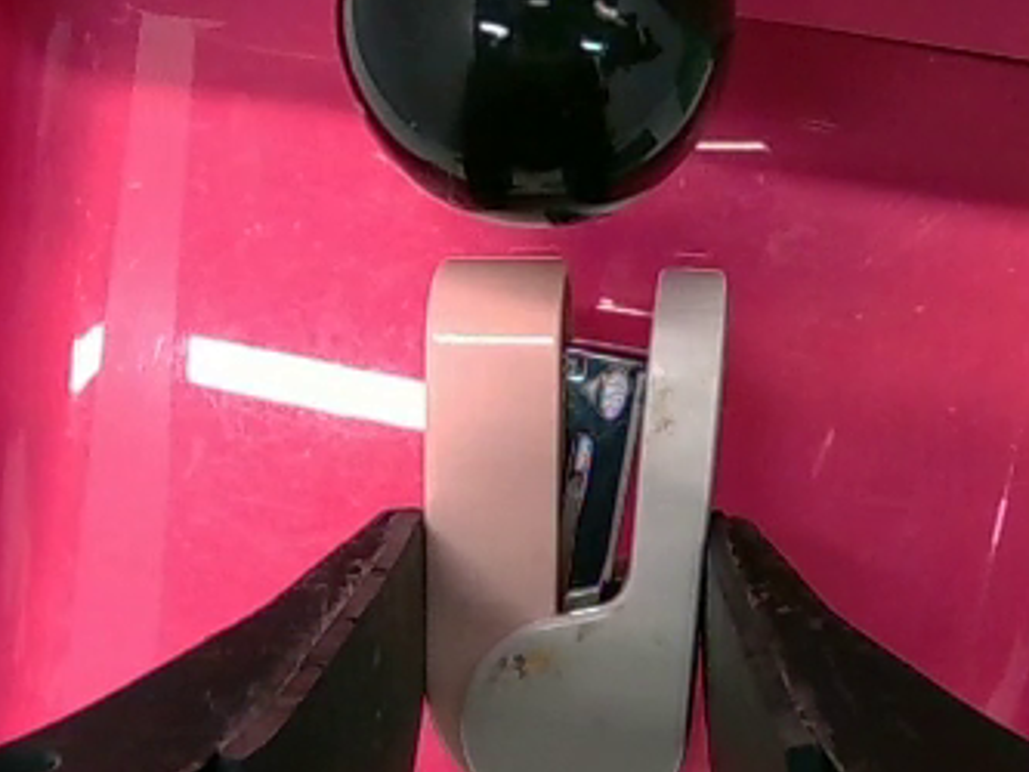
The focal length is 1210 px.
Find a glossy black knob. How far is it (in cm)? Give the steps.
Pixel: (539, 4)
Opposite edges: (341, 20), (730, 20)
Apparent span = 730 - 341 = 389 px
Actual span: about 2.9 cm
Distance = focal length * actual span / apparent span = 1210 * 2.9 / 389 = 9.0 cm
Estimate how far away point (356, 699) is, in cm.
10.6
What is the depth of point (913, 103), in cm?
17.0
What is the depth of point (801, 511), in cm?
18.0
